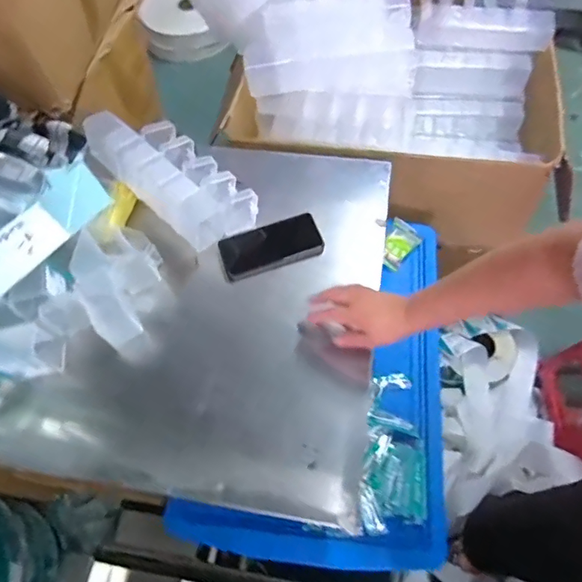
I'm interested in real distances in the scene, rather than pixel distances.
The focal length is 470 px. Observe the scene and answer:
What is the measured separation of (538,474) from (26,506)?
1166mm

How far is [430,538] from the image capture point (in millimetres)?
711

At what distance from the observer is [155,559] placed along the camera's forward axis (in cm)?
84.5

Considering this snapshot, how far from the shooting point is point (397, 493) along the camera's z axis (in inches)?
28.99

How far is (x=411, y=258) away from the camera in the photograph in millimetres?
950

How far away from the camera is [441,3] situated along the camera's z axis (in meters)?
1.016

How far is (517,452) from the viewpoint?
3.667 ft

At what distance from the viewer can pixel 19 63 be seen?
3.022ft

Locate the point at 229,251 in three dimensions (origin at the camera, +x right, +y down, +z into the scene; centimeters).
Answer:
(-10.9, -6.9, 82.7)

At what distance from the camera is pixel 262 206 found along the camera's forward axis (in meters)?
0.790

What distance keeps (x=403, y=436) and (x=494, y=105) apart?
788 millimetres

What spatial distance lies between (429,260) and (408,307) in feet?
1.394

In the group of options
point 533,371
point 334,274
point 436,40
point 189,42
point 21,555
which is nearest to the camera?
point 334,274

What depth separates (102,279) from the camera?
0.719 m

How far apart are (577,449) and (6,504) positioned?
4.151 ft

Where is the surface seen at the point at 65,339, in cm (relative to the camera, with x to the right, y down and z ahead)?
(-34.1, 7.3, 71.0)

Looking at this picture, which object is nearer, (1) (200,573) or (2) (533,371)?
(1) (200,573)

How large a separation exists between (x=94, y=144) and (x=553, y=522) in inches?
40.42

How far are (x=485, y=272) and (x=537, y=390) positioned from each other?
34.44 inches

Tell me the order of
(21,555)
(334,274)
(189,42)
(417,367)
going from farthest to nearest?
(189,42), (21,555), (417,367), (334,274)

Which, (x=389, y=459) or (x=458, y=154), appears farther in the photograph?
(x=458, y=154)

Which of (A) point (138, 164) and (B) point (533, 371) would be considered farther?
(B) point (533, 371)

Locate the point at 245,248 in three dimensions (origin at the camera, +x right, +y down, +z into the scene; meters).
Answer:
(-0.080, -0.075, 0.830)
